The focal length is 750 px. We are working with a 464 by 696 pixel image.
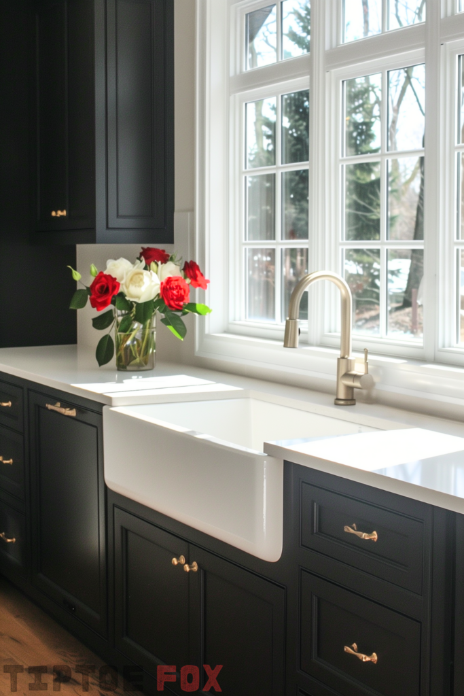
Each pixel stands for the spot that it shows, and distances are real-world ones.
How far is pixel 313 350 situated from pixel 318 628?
113 centimetres

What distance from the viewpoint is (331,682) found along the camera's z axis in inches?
63.6

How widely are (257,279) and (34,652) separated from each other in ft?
5.38

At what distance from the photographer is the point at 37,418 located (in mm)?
2887

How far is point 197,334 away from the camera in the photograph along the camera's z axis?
10.2 feet

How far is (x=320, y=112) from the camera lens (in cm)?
262

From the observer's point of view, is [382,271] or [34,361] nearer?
[382,271]

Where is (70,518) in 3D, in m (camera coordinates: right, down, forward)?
(-0.57, 0.61, 2.68)

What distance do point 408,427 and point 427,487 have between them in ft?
2.02

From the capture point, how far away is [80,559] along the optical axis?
8.65 feet

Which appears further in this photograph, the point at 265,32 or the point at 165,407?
the point at 265,32

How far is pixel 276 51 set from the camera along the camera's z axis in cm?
290

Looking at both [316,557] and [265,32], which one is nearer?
[316,557]

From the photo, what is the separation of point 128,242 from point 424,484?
206 cm

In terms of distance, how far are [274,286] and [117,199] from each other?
752 mm

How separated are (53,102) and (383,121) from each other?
158cm

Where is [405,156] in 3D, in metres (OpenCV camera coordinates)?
(0.55, -0.61, 2.38)

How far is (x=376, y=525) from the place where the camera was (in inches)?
58.9

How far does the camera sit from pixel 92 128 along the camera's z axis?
3.06 metres

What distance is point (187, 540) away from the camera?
6.72ft

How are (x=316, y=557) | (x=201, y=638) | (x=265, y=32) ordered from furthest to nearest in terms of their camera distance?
(x=265, y=32), (x=201, y=638), (x=316, y=557)

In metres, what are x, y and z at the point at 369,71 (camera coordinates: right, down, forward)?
(0.46, -0.92, 2.49)

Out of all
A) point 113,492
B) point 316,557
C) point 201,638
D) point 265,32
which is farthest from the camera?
point 265,32
